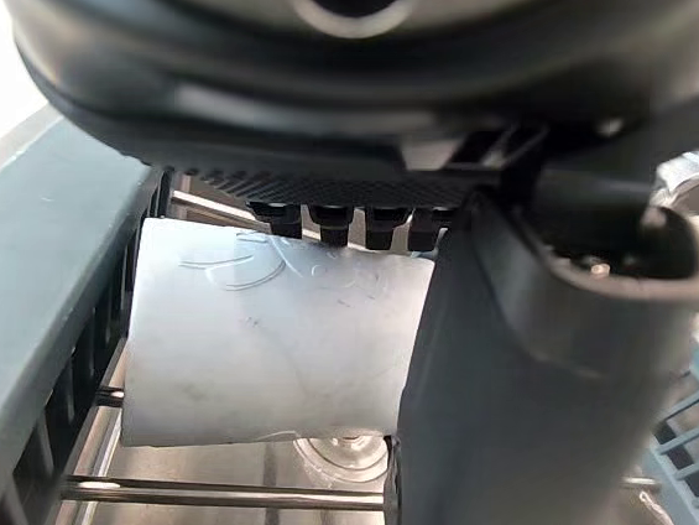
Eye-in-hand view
**Can you tell how far the cup at (272, 346) is from the camera, in m?**
about 0.105 m

**Please tell me the depth of the spot at (228, 263) as seen from the camera. I need it in m.**
about 0.108 m

**Is the spot at (324, 430) nearer to the point the photo was taken from than the spot at (630, 109)?**
no

**How far does the camera sit from the spot at (339, 374), in m?**
about 0.112 m

**Find the distance between the spot at (147, 93) and the camera. I need it in m.**
about 0.049 m

**Relative to the camera, is the spot at (584, 478) farther off than the spot at (192, 287)?**
no

**Measure the straight-line distance from the spot at (339, 374) to the cup at (272, 346). I need it in m.**
about 0.023 m

